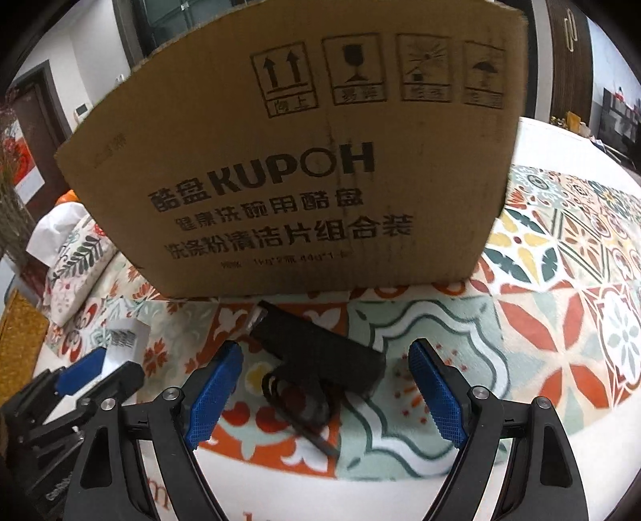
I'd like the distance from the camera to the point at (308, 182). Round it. 3 inches
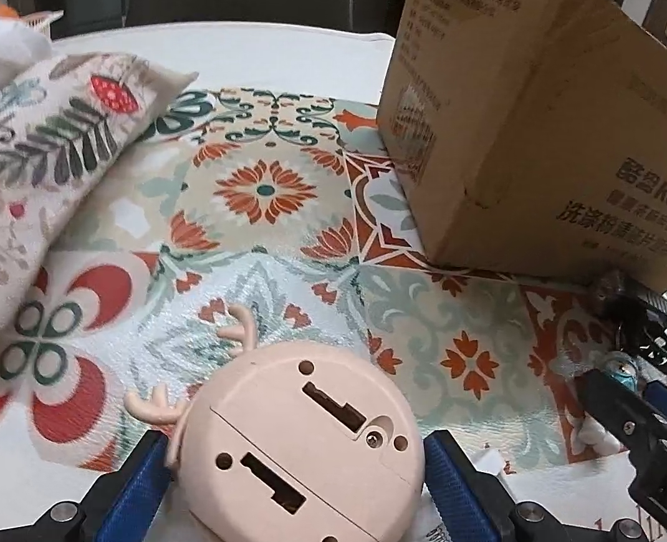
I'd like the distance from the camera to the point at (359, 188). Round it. 9 inches
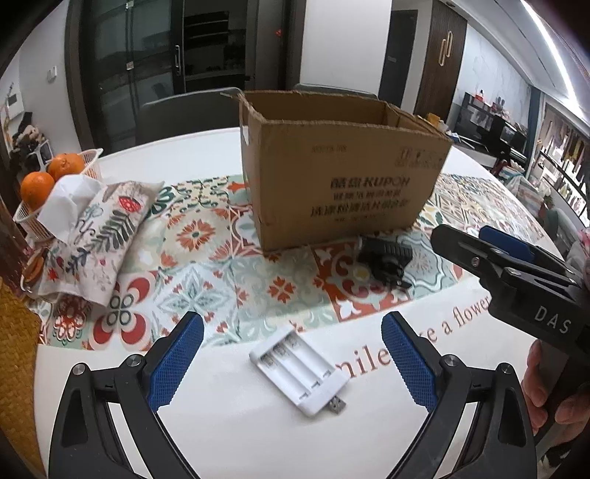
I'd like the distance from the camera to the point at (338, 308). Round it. 9 inches
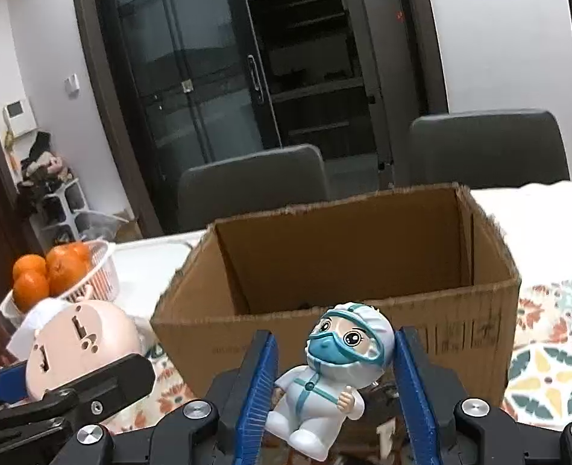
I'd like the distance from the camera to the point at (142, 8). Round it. 57 inches
